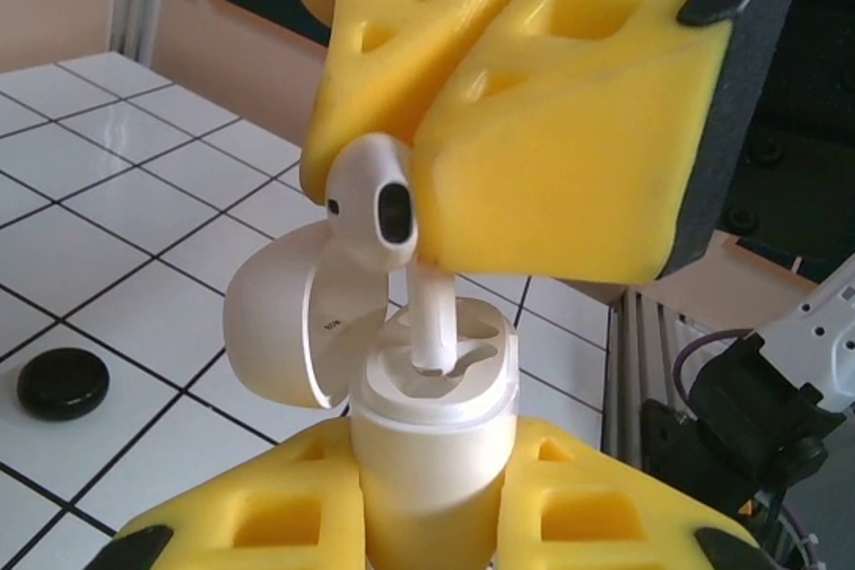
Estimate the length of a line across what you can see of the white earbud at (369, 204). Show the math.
Real size ~ 1.4 cm
Endpoints: (361, 138), (378, 269)
Size in pixels = sqrt((378 - 361)**2 + (269 - 138)**2) = 132 px
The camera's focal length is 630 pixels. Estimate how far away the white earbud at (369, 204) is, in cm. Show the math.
Depth = focal length * real size / size in pixels = 630 * 1.4 / 132 = 6.7 cm
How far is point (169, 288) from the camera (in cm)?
48.7
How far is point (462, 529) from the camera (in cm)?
7.5
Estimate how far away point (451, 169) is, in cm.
6.5
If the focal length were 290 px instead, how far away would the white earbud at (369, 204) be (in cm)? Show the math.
Depth = focal length * real size / size in pixels = 290 * 1.4 / 132 = 3.1 cm
